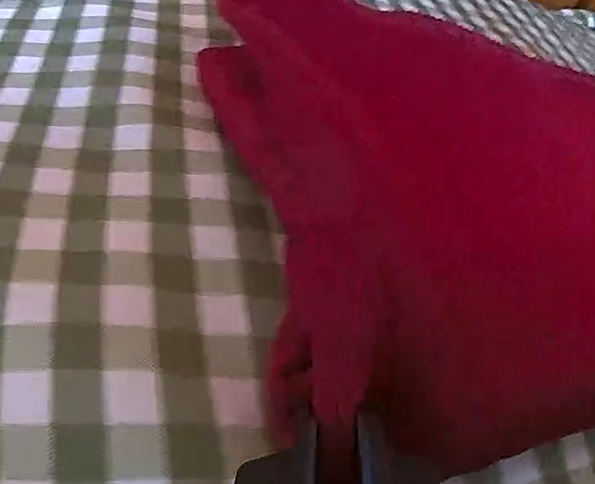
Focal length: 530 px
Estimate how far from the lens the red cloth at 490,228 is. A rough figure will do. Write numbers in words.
Seven inches

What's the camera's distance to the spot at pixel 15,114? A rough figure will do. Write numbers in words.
Seven inches

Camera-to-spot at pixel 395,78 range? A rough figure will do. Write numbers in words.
Nine inches

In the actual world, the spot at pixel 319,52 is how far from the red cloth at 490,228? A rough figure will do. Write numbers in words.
Four inches

